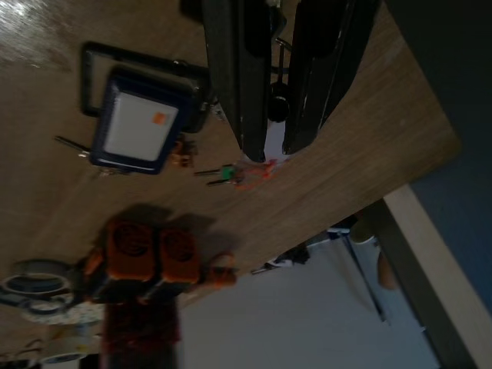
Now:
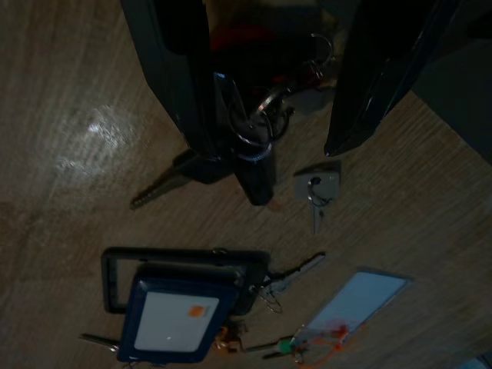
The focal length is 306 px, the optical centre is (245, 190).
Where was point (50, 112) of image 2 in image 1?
out of view
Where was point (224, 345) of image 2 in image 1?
[178, 158]
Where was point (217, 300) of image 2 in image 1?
[176, 109]
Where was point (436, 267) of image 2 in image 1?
[347, 112]
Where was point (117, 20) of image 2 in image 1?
out of view
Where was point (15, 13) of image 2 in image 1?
out of view
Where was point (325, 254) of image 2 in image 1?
hidden
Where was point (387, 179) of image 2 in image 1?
hidden
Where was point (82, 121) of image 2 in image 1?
out of view
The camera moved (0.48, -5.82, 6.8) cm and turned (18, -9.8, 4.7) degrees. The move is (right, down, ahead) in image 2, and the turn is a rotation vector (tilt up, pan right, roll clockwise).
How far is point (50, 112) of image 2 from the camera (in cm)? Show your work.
In image 1: out of view, so can't triangulate
Depth ≈ 12.6 cm
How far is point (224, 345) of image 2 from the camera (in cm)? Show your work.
In image 1: (178, 158)
Lens distortion: small
Without the rotation = (178, 158) rotated by (-18, 9.8, -4.7) degrees = (233, 258)
Disparity in y = 258 - 345 = -87 px
Pixels from centre = 258 - 190 = 68 px
Depth = (focal length × move down - pixels from centre × move ahead) / disparity = (306 × (-5.82) - 68 × 6.8) / (-87) = (-1780.92 - 462.4) / (-87) = -2243.32 / (-87) = 25.8 cm
